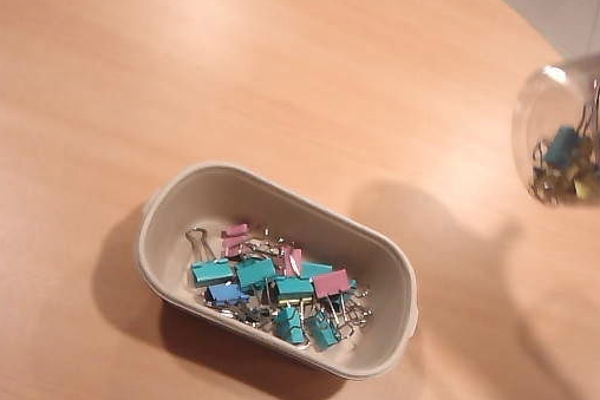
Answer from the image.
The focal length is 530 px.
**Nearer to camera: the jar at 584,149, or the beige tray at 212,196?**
jar

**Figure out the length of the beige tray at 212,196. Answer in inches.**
7.5

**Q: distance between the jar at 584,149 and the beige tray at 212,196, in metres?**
0.252

